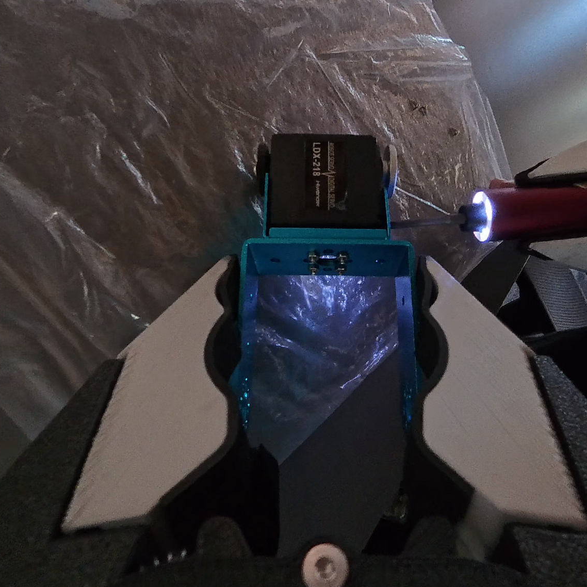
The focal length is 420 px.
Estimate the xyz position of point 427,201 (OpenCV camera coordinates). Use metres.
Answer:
(0.077, -0.052, 0.229)

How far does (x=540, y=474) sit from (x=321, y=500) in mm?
110

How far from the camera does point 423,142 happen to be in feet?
0.783

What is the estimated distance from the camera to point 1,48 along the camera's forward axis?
0.432 ft

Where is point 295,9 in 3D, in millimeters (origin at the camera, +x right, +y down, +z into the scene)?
(3, -135, 202)

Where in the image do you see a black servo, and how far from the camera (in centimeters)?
(326,180), 14.6 centimeters

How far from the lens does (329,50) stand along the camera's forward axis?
0.688 ft

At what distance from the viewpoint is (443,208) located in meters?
0.237

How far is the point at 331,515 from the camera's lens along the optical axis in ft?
0.517

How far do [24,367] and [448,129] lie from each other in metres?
0.251

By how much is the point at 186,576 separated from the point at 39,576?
2.1 centimetres

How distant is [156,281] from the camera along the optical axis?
5.56 inches

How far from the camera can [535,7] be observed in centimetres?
38.3

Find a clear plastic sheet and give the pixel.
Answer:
(104, 127)

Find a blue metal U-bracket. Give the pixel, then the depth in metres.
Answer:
[407, 314], 0.131 metres

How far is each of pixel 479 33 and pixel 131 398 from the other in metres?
0.356

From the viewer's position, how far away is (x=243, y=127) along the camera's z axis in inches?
6.77
